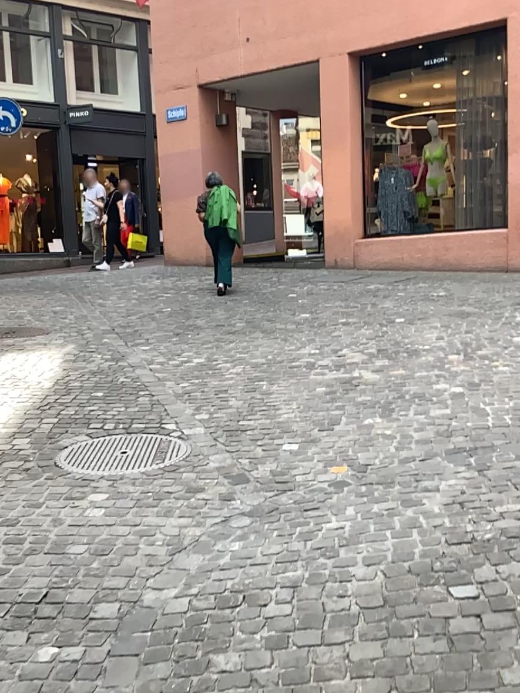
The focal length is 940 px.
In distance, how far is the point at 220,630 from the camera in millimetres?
3030

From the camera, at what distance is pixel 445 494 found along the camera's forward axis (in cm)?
398

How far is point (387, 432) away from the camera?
498cm

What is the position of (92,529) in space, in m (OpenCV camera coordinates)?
(-0.71, 0.78, 3.97)

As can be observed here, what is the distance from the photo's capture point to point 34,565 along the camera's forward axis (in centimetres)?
363

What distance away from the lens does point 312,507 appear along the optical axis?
4033mm

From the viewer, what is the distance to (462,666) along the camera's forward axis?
2.63 meters

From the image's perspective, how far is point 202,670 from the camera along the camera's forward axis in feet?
9.18

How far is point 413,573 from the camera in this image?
3.25m

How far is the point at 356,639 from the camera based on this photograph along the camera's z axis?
2.86m
